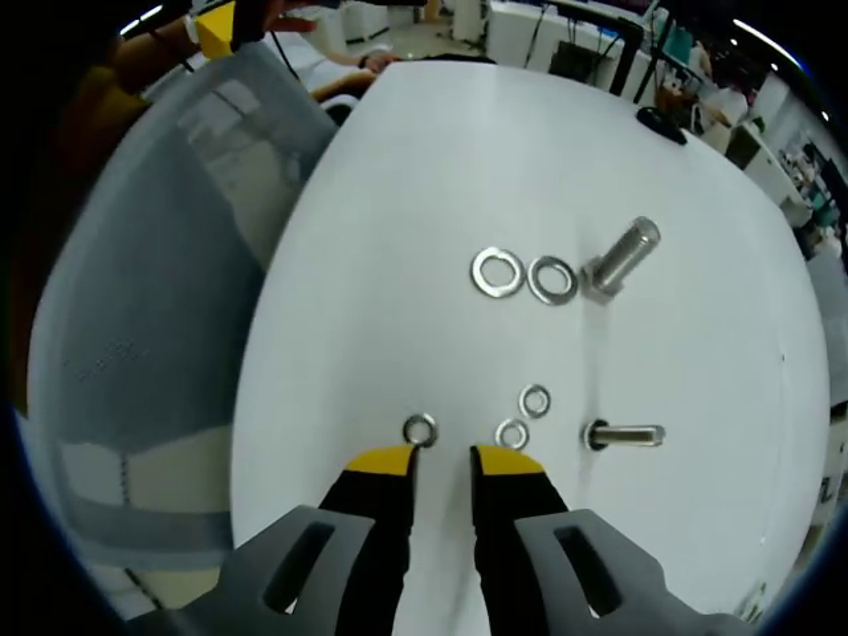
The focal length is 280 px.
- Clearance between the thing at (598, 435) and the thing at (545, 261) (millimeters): 75 millimeters
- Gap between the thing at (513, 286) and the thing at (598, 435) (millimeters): 92 millimeters
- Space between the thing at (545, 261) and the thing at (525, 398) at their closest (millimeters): 52 millimeters
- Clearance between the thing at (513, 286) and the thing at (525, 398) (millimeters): 55 millimeters
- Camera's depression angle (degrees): 69 degrees
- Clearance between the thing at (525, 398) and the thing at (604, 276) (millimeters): 67 millimeters
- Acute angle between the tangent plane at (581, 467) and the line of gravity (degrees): 90 degrees
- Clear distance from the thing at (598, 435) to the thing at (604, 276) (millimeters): 75 millimeters
